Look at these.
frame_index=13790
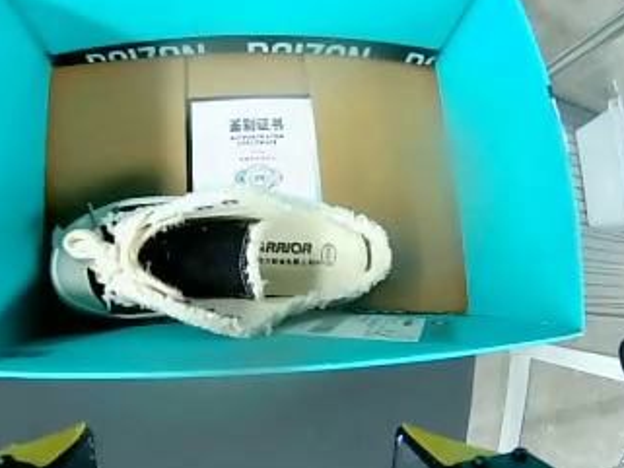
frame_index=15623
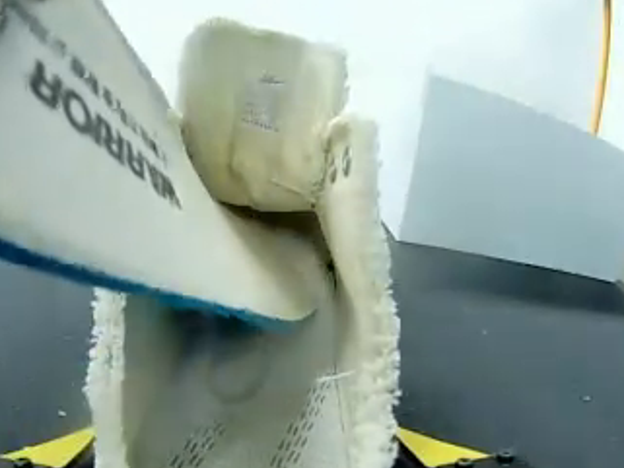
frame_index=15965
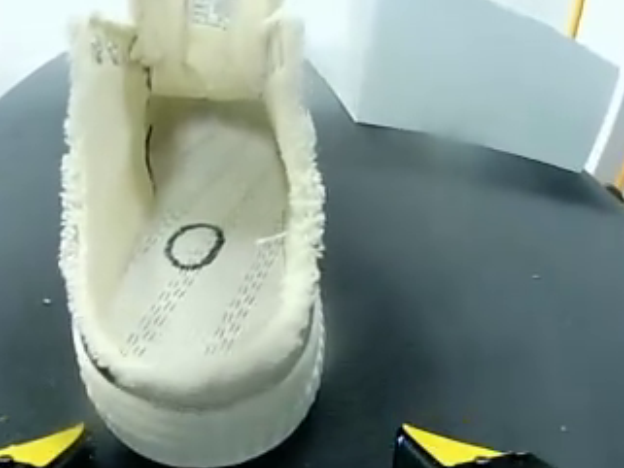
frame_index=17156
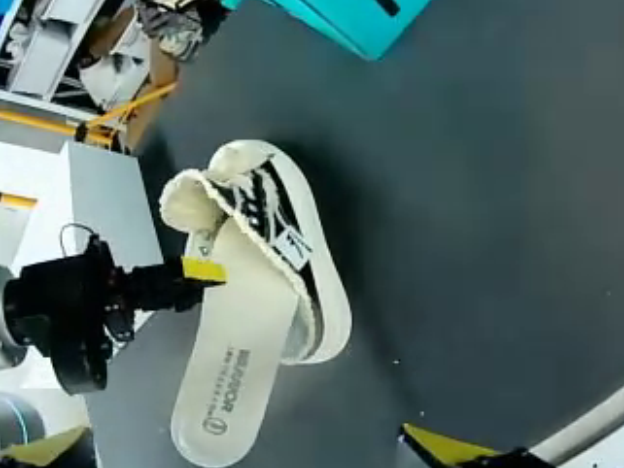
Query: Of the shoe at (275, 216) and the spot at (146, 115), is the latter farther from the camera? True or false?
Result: true
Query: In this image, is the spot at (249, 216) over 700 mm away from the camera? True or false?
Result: false
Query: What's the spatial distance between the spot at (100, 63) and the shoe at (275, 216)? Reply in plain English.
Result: Roughly 2470 mm.
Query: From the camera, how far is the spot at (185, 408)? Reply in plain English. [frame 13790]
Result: Roughly 319 mm.
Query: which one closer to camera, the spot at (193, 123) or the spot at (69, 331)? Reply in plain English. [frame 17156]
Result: The spot at (69, 331), by the look of it.
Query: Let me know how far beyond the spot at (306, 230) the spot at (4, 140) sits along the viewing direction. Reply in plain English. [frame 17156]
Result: The gap is 1387 mm.
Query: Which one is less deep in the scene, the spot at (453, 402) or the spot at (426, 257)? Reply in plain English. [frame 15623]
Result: The spot at (453, 402).
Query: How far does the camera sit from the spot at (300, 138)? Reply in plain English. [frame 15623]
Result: Looks like 184 mm.
